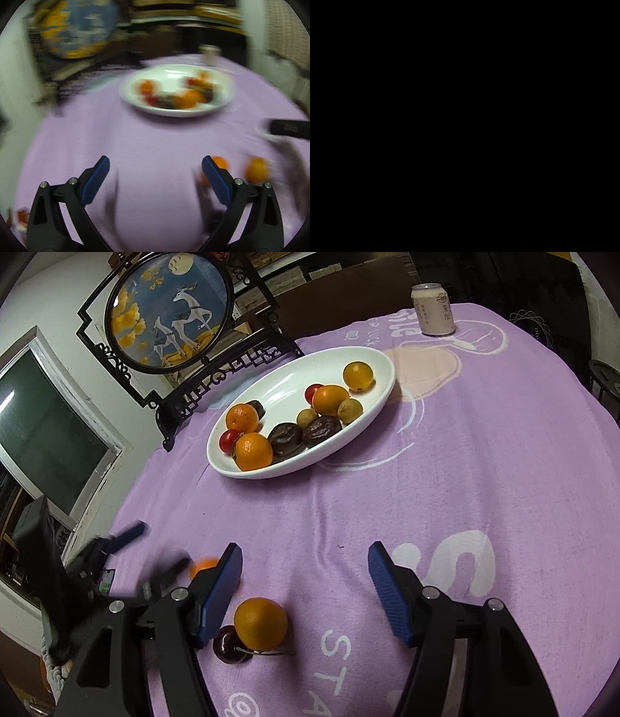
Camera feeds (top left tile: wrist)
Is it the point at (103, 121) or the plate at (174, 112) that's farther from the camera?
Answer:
point at (103, 121)
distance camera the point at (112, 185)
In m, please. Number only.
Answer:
0.139
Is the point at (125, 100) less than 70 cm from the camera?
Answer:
Yep.
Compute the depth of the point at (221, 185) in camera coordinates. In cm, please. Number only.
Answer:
6.9
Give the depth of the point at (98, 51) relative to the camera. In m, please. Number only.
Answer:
0.340
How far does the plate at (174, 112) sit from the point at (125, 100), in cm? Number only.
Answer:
15.4
